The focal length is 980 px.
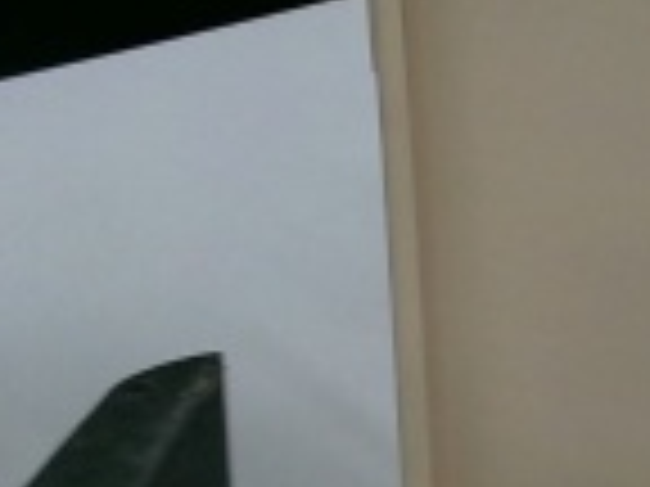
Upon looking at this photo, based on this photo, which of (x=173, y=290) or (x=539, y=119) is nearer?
(x=539, y=119)

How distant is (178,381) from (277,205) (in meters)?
0.281

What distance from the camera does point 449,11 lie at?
15.9 centimetres

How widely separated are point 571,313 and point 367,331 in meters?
0.145

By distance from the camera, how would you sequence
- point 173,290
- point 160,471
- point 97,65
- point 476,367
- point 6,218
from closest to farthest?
1. point 160,471
2. point 476,367
3. point 173,290
4. point 6,218
5. point 97,65

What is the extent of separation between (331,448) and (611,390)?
110 mm

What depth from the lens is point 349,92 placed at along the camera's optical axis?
475mm

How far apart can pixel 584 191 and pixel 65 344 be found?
0.621 feet

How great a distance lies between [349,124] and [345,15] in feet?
0.526

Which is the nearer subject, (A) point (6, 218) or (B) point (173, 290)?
(B) point (173, 290)

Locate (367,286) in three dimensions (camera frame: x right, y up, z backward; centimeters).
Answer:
(1.5, -1.4, -32.2)

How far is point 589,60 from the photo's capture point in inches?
6.18

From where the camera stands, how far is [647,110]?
0.511ft

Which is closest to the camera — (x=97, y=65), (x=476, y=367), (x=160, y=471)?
(x=160, y=471)

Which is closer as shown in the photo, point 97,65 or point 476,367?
point 476,367

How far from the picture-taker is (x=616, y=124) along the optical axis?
0.156 metres

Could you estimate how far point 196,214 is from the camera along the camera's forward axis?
37.1 centimetres

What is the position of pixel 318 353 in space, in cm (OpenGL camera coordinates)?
(-0.1, -3.3, -28.9)

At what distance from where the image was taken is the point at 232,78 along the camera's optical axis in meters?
0.494

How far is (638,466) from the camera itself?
153mm

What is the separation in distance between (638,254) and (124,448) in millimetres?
101

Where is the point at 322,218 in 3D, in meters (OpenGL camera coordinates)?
(0.000, 0.008, -0.363)

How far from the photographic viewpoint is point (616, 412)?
154 millimetres
